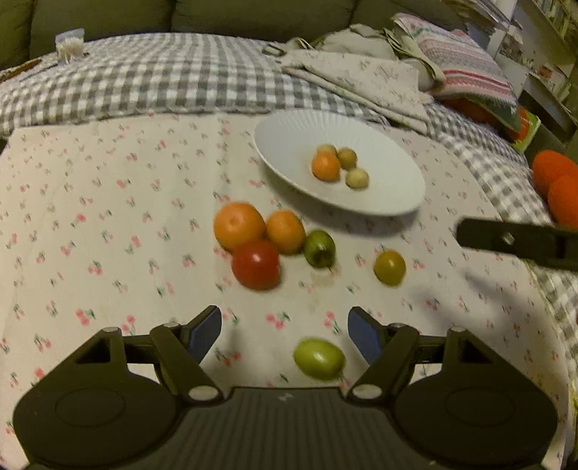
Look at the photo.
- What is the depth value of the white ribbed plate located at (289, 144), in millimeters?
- Depth: 336 millimeters.
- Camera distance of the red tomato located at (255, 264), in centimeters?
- Depth: 20.2 centimeters.
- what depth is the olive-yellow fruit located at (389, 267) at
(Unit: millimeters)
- Depth: 235 millimeters.
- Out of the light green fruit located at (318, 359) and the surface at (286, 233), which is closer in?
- The light green fruit located at (318, 359).
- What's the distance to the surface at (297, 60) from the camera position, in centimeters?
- 46.9 centimeters from the camera.
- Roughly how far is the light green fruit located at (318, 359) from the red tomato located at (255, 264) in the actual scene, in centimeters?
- Approximately 8.1 centimeters.
